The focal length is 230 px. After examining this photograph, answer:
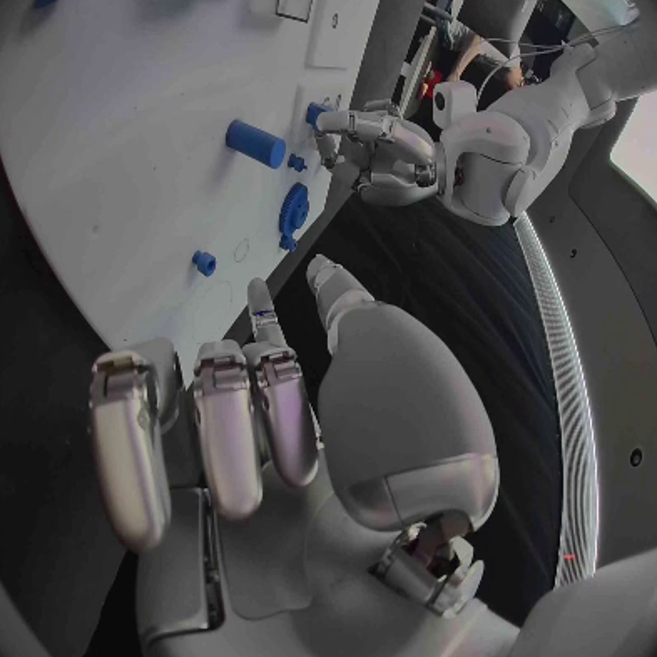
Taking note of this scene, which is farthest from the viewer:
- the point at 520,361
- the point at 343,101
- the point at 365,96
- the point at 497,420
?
the point at 520,361

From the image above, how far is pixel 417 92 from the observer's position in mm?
1300

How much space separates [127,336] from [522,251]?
3037 millimetres

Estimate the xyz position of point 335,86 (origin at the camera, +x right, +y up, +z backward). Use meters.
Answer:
(0.009, 0.237, -0.213)

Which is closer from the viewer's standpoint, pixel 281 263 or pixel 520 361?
pixel 281 263

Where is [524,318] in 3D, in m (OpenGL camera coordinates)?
(1.390, 0.046, -1.244)

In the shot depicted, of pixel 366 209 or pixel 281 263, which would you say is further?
pixel 366 209

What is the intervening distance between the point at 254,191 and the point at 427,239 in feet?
4.18

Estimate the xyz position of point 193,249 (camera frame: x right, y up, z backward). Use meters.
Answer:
(-0.095, 0.044, -0.138)

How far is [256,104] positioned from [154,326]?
146mm

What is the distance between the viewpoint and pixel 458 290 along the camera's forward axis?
3.612ft

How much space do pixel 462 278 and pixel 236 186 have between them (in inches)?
52.45

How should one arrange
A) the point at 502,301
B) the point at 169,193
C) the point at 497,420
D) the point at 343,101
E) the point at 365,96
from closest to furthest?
1. the point at 169,193
2. the point at 343,101
3. the point at 365,96
4. the point at 497,420
5. the point at 502,301

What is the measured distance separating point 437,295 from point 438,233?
1.718 ft

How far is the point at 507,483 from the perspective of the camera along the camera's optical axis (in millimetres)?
666

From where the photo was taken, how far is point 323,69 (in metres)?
0.18

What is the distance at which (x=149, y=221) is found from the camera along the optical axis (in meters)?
0.09

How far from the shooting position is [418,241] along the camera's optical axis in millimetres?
1180

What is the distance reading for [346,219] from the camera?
1057 mm

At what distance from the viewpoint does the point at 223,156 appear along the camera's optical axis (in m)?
0.12

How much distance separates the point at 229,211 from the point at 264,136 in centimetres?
6.6

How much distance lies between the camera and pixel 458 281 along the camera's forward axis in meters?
1.13

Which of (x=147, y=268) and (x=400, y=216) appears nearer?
(x=147, y=268)
